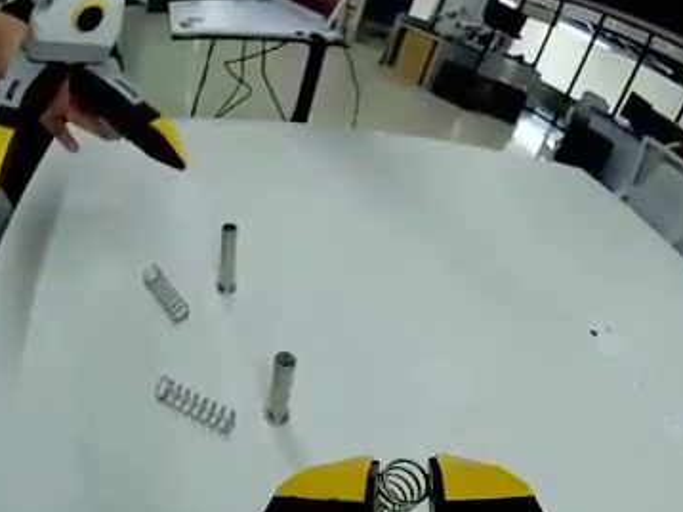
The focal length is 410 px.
<question>Of the surface at x=521, y=325 and the surface at x=548, y=499, which lies nearer to the camera?</question>
<answer>Closer: the surface at x=548, y=499</answer>
<question>The surface at x=624, y=461 is how far from the surface at x=521, y=325 in mm?</question>
<answer>Straight line: 168 millimeters.</answer>
<question>Give the depth of the surface at x=632, y=356 relative to the camera. In mm, please.</question>
<answer>Maybe 366 millimeters.</answer>
<question>Distance from camera: which is greater, the surface at x=624, y=461 or the surface at x=619, y=396?</question>
<answer>The surface at x=619, y=396 lies farther out.</answer>
<question>Give me the depth of the surface at x=666, y=497. In mm, please.</question>
<answer>Looks like 216 millimeters.</answer>
